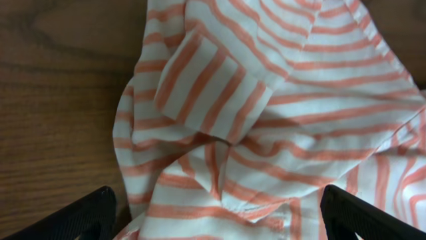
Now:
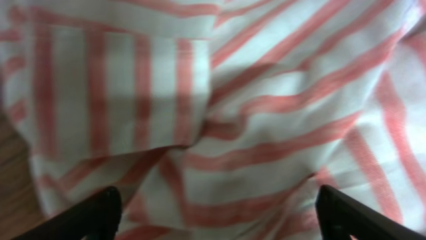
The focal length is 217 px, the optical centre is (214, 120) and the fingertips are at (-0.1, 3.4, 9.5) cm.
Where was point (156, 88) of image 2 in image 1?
[230, 102]
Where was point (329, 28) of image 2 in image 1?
[342, 124]
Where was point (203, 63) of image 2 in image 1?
[264, 102]
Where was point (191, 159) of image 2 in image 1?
[233, 154]
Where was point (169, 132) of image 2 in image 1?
[226, 131]
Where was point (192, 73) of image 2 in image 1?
[255, 104]
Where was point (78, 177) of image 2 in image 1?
[152, 125]
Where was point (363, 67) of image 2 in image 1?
[349, 156]
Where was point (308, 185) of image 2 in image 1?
[286, 205]
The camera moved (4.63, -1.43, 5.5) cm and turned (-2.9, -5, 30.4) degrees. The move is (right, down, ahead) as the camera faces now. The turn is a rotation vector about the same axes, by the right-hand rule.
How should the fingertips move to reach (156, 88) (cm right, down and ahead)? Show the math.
In image 1: (230, 102)
Lens distortion: small
Corrected for the turn = (230, 102) rotated by (2.9, 5, -30.4) degrees = (234, 81)
Shift in x = 234 − 156 = 78 px
Pixels from centre = 234 − 214 = 20 px
Depth = (focal length × move right − pixels from centre × move ahead) / shift = (217 × 4.63 − 20 × 5.5) / 78 = (1004.71 − 110) / 78 = 894.71 / 78 = 11.5 cm
Right of the camera = (x − centre x) × depth / focal length = (156 − 214) × 11.5 / 217 = -3.1 cm
Down from the camera = (y − centre y) × depth / focal length = (88 − 120) × 11.5 / 217 = -1.7 cm
Offset = (right, down, depth) − fingertips = (-3.1, -1.7, 11.5) − (-0.1, 3.4, 9.5) = (-3.0, -5.1, 2.0) cm
Between the fingers? no
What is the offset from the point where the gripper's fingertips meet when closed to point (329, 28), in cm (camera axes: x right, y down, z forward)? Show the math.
In image 1: (342, 124)
Lens distortion: small
Corrected for the turn = (342, 124) rotated by (2.9, 5, -30.4) degrees = (349, 39)
Shift in x = 349 − 329 = 20 px
Pixels from centre = 349 − 214 = 135 px
Depth = (focal length × move right − pixels from centre × move ahead) / shift = (217 × 4.63 − 135 × 5.5) / 20 = (1004.71 − 742.5) / 20 = 262.21 / 20 = 13.1 cm
Right of the camera = (x − centre x) × depth / focal length = (329 − 214) × 13.1 / 217 = 6.9 cm
Down from the camera = (y − centre y) × depth / focal length = (28 − 120) × 13.1 / 217 = -5.6 cm
Offset = (right, down, depth) − fingertips = (6.9, -5.6, 13.1) − (-0.1, 3.4, 9.5) = (7.0, -9.0, 3.6) cm
Between the fingers? no
